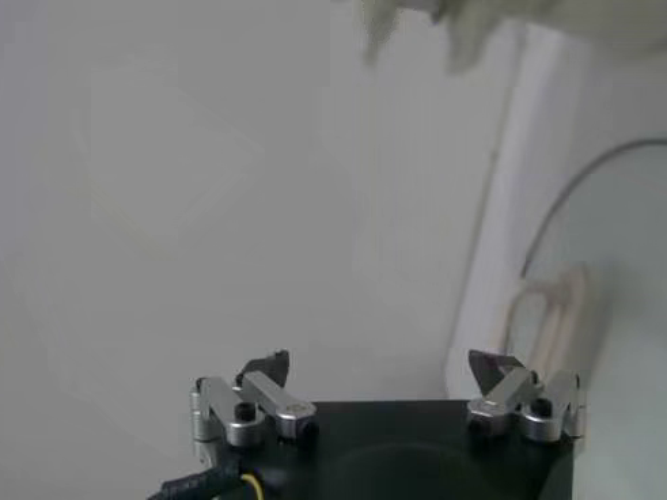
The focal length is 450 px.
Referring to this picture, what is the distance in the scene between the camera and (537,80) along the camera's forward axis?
0.50 metres

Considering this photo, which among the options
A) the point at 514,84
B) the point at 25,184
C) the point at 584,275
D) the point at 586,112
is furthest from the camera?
the point at 25,184

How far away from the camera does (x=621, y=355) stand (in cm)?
26.4

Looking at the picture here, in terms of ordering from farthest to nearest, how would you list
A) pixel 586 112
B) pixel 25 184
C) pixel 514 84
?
pixel 25 184, pixel 514 84, pixel 586 112

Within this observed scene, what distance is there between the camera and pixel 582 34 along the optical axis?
0.27m

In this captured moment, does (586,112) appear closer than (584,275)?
No

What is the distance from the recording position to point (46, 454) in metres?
0.71

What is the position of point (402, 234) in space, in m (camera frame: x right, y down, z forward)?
(0.098, -0.022, 0.628)

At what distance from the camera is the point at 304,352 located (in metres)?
0.66

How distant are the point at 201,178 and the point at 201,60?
0.16 meters

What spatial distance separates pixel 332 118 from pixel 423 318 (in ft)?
1.01

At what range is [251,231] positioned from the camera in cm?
64.1

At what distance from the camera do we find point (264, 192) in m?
0.63

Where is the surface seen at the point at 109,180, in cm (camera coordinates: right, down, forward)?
(-31.4, -9.8, 64.0)

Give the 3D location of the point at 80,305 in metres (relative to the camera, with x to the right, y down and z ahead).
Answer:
(-0.372, 0.081, 0.672)

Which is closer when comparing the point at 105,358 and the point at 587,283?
the point at 587,283

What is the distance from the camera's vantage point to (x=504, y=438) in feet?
0.49

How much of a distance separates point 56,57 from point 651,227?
710 millimetres

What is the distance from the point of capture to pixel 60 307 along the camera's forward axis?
0.68 metres

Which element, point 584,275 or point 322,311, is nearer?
point 584,275

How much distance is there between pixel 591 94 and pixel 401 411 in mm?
332

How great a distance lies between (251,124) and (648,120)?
47.2cm

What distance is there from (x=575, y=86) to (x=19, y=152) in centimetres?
69.9
